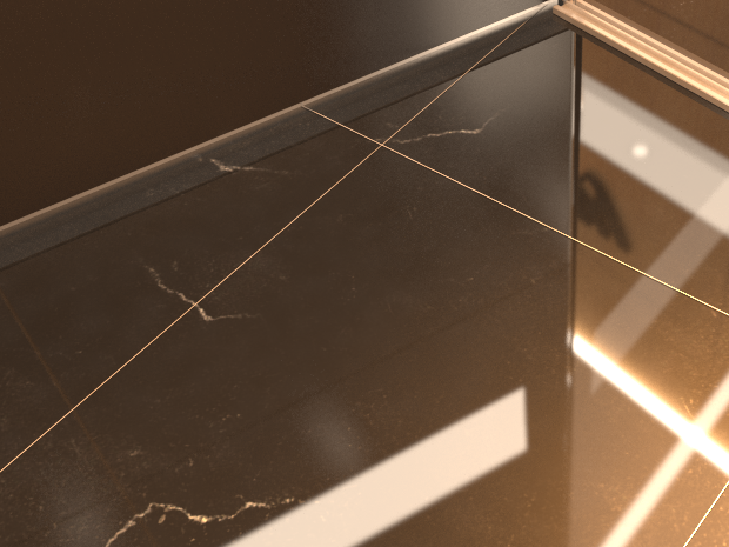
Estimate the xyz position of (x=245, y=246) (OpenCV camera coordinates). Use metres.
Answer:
(-0.24, -0.05, 2.12)

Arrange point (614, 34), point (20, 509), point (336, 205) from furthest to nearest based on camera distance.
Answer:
point (614, 34)
point (336, 205)
point (20, 509)

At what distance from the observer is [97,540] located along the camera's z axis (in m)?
1.72

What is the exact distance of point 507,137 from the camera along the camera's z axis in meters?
2.24

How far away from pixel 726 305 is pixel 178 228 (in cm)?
110

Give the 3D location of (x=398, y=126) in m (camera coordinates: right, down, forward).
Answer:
(0.07, -0.32, 2.31)

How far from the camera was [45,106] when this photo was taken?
205 centimetres

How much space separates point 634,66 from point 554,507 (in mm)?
1145

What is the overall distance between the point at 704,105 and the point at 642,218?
38 centimetres

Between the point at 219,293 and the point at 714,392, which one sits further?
the point at 219,293

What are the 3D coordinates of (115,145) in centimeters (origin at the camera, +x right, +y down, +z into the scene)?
(-50, -26, 217)

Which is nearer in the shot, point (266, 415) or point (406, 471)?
point (406, 471)

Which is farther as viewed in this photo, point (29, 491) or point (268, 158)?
point (268, 158)

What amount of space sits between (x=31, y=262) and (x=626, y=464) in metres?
1.25

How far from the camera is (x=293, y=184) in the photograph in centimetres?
223

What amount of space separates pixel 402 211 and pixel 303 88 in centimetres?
39

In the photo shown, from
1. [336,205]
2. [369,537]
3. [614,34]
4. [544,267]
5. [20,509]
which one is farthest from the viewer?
[614,34]

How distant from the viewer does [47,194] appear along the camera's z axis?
7.13ft

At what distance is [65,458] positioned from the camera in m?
1.84

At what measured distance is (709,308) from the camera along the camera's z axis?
6.08 feet

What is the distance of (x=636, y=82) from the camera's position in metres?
2.30

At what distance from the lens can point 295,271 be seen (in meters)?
2.06

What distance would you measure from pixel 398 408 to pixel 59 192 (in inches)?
34.3
